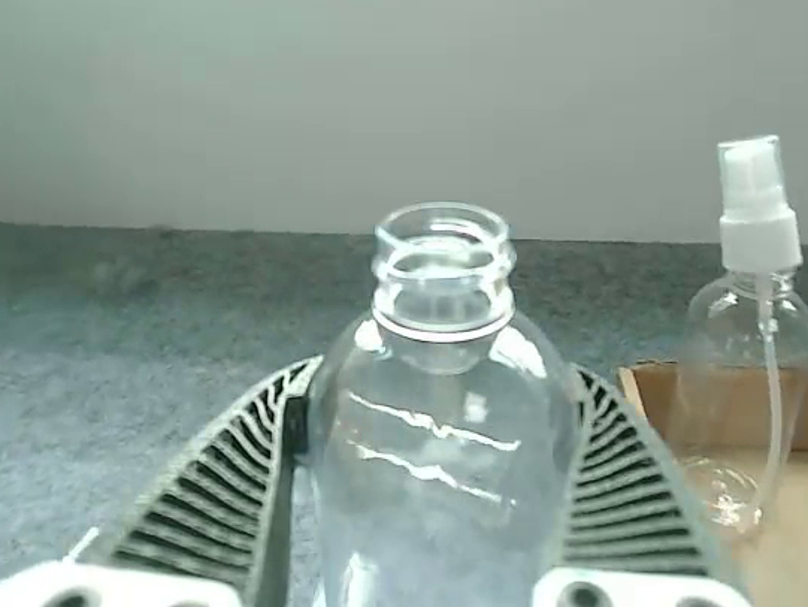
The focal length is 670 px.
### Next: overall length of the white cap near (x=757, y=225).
4.3 centimeters

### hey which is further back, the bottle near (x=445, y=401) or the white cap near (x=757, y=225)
the white cap

